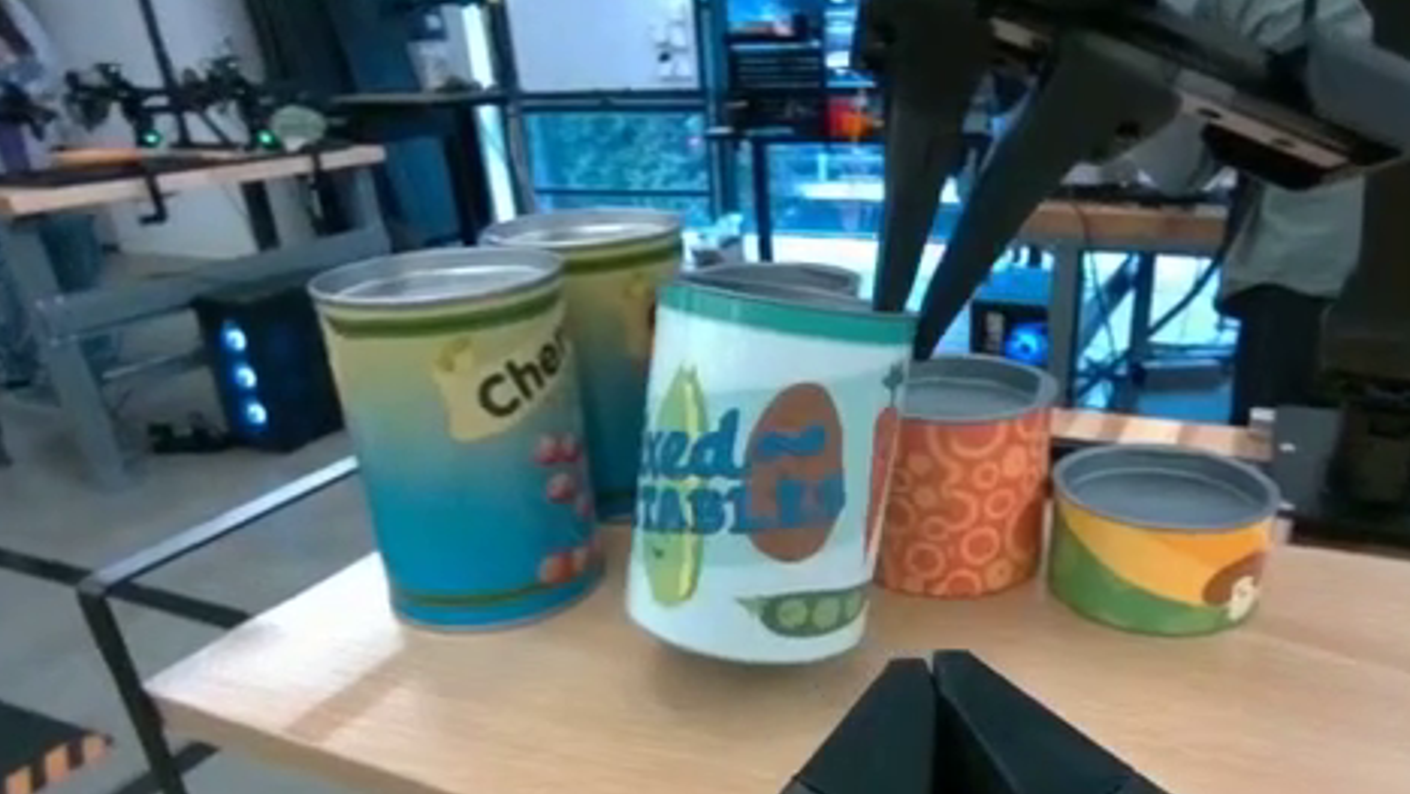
### Can the hand, opened 1 inch, get around the short metal can at x=451, y=363?
no

### How far back from the lens is the short metal can at x=451, y=363? [inches] Leave out the unit.
10.0

### The teal-and-white can at x=780, y=354 and the orange-patterned can at x=961, y=544: which is further from the camera?
orange-patterned can

